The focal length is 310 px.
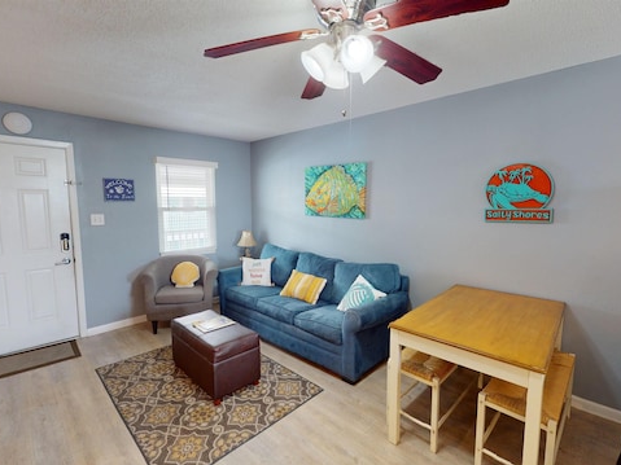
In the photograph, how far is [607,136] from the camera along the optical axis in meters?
2.00

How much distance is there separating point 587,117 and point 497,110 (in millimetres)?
564

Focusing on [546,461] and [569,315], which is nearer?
[546,461]

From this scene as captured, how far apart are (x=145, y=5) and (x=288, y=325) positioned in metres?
2.51

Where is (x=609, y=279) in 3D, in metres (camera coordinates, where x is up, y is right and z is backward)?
(-0.31, 1.99, -2.03)

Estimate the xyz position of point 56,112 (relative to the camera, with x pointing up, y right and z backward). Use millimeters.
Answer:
(1191, -2510, -3072)

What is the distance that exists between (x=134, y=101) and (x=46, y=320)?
2.38 m

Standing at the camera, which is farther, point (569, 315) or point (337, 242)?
point (337, 242)

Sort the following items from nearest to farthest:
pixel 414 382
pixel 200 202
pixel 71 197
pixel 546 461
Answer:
1. pixel 546 461
2. pixel 414 382
3. pixel 71 197
4. pixel 200 202

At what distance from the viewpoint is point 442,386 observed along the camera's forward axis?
99.0 inches

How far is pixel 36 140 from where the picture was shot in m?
2.98

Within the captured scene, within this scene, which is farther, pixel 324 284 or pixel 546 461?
pixel 324 284

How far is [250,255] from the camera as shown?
4.77 meters

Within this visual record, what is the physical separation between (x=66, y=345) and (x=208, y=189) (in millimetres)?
2359

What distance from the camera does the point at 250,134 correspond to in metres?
4.11

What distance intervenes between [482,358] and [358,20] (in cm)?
166

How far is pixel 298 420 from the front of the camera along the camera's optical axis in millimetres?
2107

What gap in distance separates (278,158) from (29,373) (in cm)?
340

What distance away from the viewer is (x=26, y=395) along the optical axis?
2.35 metres

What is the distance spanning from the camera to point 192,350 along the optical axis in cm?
240

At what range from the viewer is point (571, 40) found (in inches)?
68.8

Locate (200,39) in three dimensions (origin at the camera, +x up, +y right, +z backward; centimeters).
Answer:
(109, -62, -175)

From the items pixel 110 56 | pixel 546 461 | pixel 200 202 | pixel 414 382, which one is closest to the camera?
pixel 546 461
